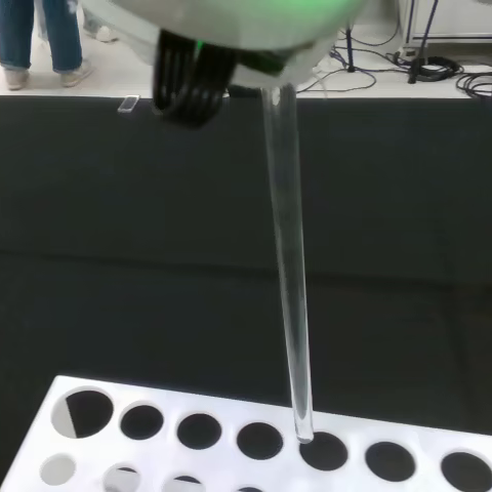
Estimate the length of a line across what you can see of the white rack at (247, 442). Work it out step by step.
Physical size ≈ 20.8 cm
Edges: (28, 434), (469, 434)
Size in pixels = 469 − 28 = 441 px
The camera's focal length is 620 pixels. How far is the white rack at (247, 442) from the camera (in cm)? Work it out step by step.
Depth = focal length × physical size ÷ size in pixels = 620 × 20.8 ÷ 441 = 29.2 cm
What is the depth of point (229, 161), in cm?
67.7
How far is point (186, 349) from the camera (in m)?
0.465
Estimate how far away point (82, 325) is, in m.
0.494
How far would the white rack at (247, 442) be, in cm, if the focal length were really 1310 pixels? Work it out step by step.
Depth = focal length × physical size ÷ size in pixels = 1310 × 20.8 ÷ 441 = 61.8 cm
